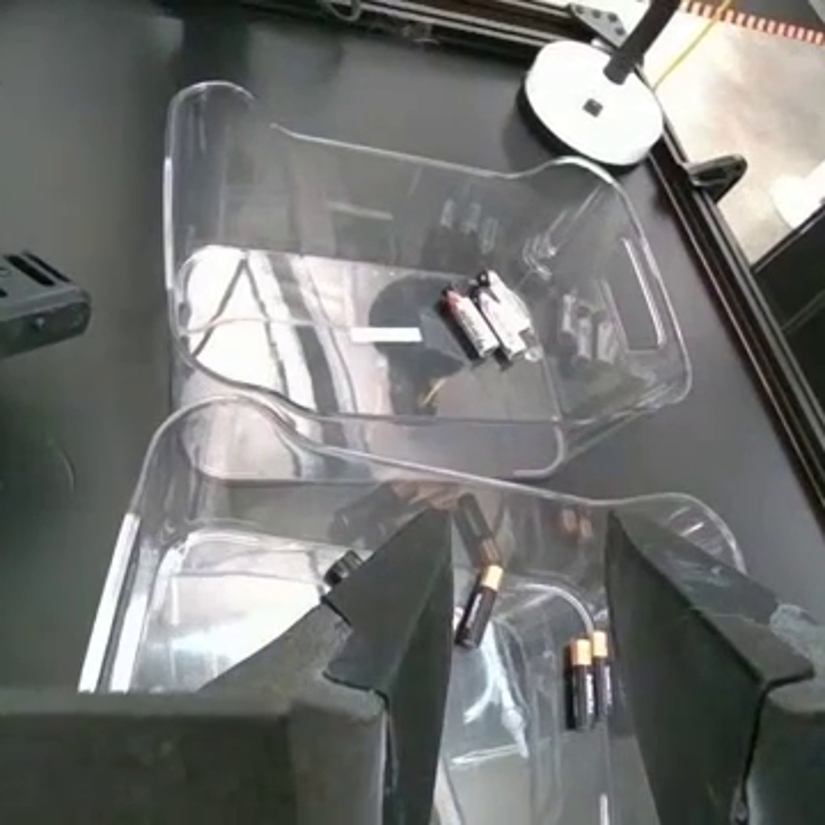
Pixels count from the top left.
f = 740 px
<question>If the dark battery located at (603, 709) were pushed to the right in the image, would it end up nearer the photo's centre?</question>
<answer>No.</answer>
<question>If each half of the frame held a separate inventory, which half's inventory, left or right, would be missing the dark battery located at (603, 709)?</question>
<answer>Left.</answer>
